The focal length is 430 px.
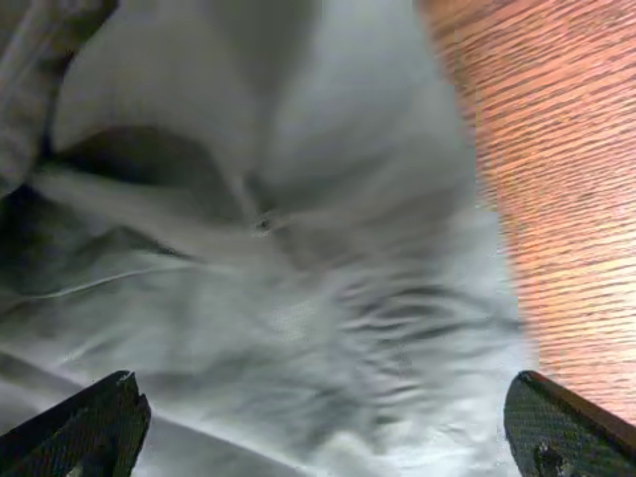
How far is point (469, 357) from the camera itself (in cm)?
14.3

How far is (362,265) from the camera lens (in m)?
0.15

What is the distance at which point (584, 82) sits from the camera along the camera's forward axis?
11.0cm

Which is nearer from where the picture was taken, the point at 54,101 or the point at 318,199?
the point at 318,199

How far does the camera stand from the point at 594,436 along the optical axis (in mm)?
65

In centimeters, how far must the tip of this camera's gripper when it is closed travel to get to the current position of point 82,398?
4.7

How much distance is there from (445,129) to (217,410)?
15.1 cm

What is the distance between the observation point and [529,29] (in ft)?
0.37

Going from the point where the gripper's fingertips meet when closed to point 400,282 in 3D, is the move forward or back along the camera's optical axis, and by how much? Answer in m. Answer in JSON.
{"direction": "forward", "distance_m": 0.051}

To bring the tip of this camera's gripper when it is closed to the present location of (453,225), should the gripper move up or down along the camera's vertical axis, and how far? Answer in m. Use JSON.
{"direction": "up", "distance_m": 0.038}

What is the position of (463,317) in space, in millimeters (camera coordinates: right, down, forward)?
(48, 26, 141)

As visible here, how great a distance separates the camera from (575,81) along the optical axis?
0.11m

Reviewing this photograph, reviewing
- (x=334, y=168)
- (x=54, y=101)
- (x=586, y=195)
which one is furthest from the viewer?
(x=54, y=101)

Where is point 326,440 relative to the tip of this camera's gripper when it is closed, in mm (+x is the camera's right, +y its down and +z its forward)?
(3, 49, 81)

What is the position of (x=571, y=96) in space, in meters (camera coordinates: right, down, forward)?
(0.067, -0.038, 0.112)

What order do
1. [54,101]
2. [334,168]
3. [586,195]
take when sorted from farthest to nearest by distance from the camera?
[54,101] → [334,168] → [586,195]

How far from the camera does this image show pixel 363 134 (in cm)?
13.6

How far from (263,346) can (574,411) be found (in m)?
0.12

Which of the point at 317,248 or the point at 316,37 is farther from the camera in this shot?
the point at 317,248

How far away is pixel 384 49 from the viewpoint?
0.416 feet

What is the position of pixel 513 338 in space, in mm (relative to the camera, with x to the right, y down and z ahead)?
(62, 32, 136)

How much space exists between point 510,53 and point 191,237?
0.409ft

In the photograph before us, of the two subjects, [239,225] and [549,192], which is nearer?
[549,192]

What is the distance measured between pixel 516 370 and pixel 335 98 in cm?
10.5

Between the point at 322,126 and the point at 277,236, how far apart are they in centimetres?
4.2

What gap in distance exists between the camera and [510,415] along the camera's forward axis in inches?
3.69
